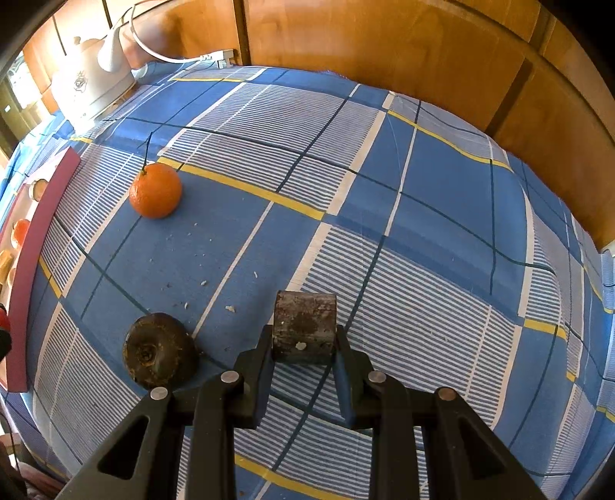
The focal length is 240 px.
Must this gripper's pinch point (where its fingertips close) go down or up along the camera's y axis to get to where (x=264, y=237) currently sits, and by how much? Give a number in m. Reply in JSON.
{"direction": "up", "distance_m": 0.056}

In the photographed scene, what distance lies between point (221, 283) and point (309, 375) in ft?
0.24

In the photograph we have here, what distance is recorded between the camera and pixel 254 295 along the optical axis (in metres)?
0.13

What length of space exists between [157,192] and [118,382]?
131mm

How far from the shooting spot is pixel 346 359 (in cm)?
9.1

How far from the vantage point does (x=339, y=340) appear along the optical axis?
102 millimetres

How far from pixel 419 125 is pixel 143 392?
1.083 feet

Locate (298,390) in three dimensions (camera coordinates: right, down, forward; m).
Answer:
(-0.002, 0.065, 0.114)

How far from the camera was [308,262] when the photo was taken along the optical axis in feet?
0.46

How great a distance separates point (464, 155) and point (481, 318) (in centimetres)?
16.8

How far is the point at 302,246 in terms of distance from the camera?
5.69 inches

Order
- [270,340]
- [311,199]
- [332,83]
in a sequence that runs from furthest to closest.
[332,83] > [311,199] > [270,340]

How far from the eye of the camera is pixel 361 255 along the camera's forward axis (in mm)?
142

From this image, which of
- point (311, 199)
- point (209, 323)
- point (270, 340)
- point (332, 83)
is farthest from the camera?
point (332, 83)

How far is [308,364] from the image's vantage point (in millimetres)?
119

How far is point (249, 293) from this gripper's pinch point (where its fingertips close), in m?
0.04

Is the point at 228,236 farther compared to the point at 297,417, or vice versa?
the point at 228,236

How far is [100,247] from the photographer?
0.14 metres

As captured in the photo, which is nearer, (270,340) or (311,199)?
(270,340)

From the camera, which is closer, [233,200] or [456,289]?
[456,289]

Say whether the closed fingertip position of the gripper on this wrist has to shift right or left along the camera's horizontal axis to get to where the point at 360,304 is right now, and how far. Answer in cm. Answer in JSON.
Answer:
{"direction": "right", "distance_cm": 3.2}

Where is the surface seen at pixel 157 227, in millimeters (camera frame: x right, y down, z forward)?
(-108, -30, 150)

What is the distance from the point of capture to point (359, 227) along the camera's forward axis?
149 millimetres

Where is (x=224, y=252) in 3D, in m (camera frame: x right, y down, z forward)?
(-0.049, -0.010, 0.143)

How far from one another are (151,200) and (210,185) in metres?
0.05

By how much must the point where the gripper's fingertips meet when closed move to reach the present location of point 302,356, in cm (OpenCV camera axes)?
(-0.1, 0.3, -2.7)

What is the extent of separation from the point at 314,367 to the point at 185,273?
0.318 ft
